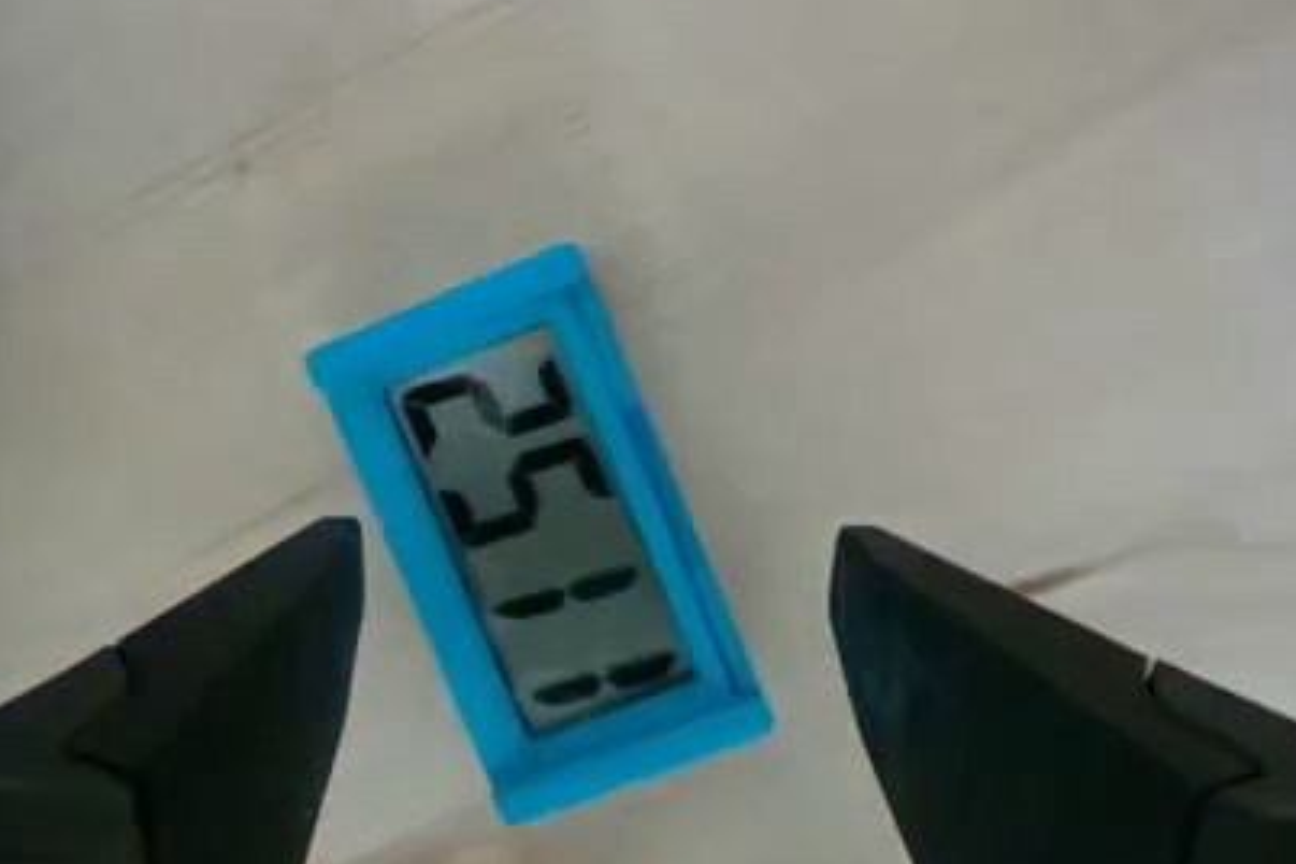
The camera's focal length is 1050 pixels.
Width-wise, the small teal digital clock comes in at 3.4 cm.
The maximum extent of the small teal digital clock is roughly 6.3 cm.
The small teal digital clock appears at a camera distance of 12.6 cm.
